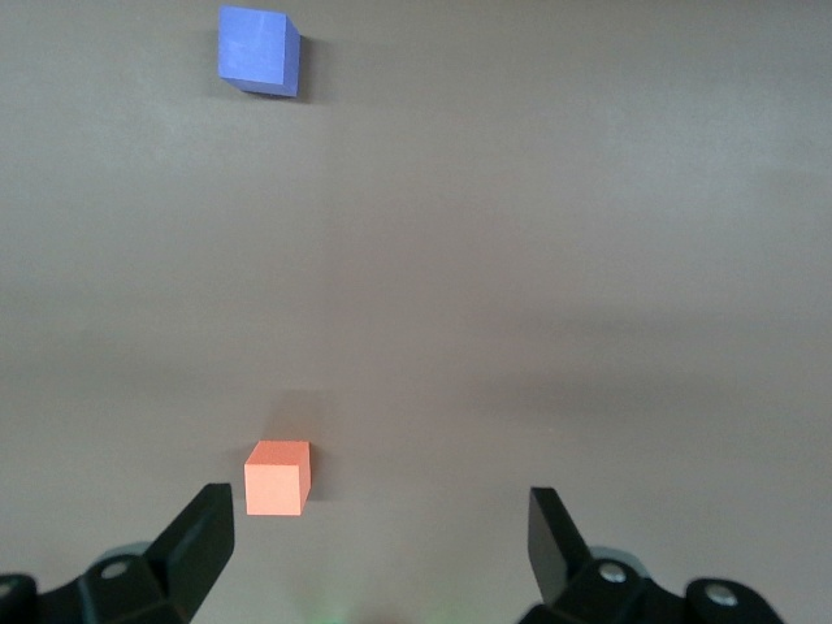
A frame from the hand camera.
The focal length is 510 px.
Turning the camera which way, right or left, would fail to move the orange block at (x=278, y=480) toward the centre of the frame? Right
Is the orange block at (x=278, y=480) neither left of the centre nor in the exact middle of the photo? No
Scanning upward from the bottom edge of the image, which of the orange block at (x=278, y=480) or the blue block at (x=258, y=59) do you hit first? The orange block
